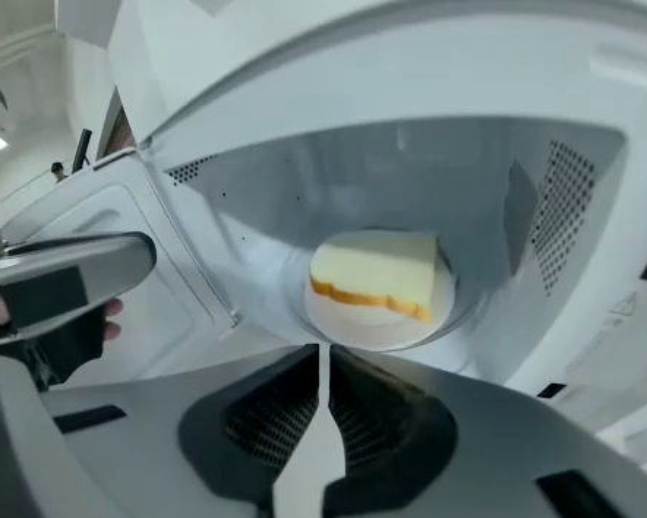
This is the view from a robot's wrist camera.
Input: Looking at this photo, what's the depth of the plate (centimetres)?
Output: 21.5cm
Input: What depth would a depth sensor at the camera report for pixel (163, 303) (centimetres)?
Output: 20.9cm
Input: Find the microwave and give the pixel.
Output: (303, 176)
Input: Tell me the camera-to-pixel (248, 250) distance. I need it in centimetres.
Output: 28.2cm
